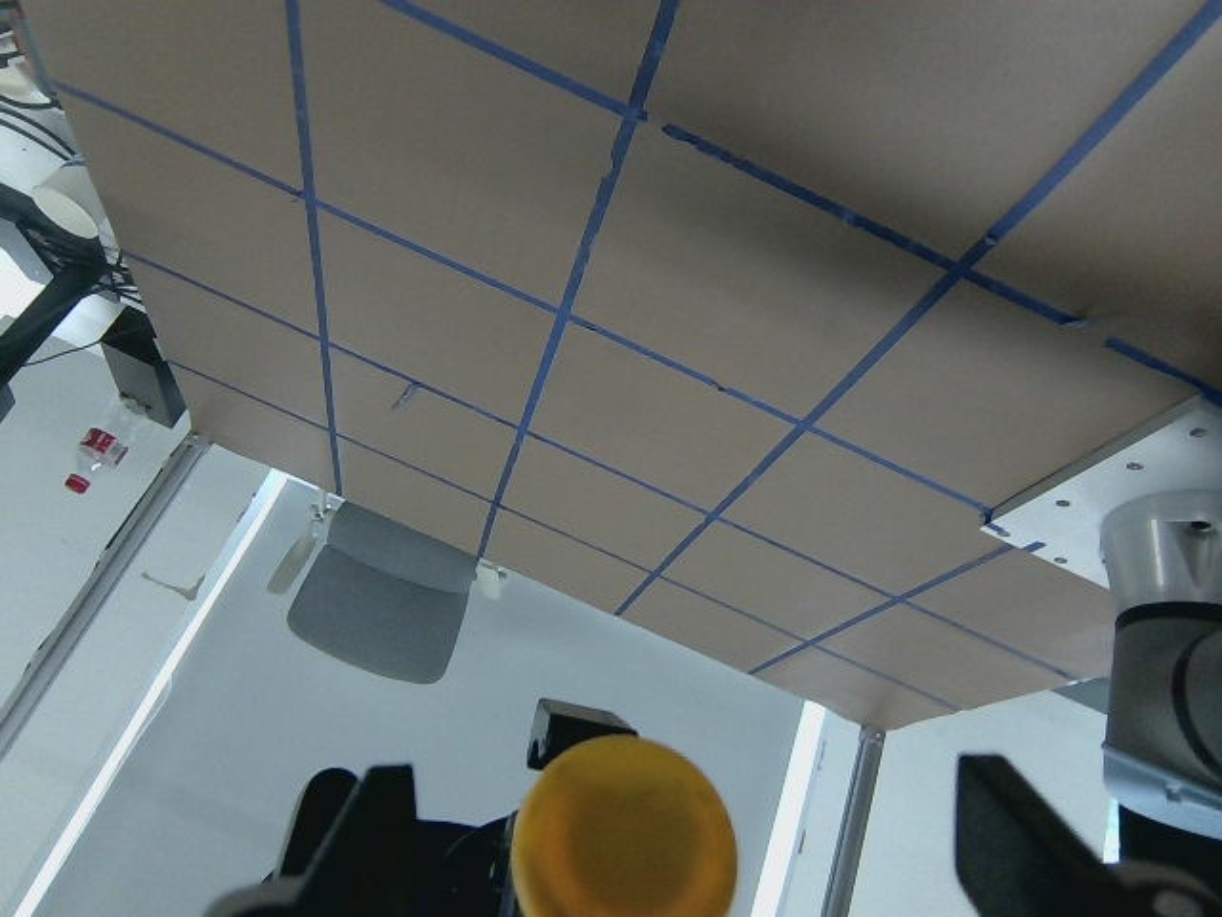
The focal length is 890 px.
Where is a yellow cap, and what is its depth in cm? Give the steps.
Position in the image: (621, 831)
Edges: (516, 826), (730, 826)
Size in the image = 730 - 516 = 214 px
Real size ≈ 4.8 cm
Distance = focal length * real size / size in the image = 890 * 4.8 / 214 = 20.0 cm
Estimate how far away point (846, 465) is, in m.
0.840
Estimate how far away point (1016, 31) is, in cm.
45.0
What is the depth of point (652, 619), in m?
1.409
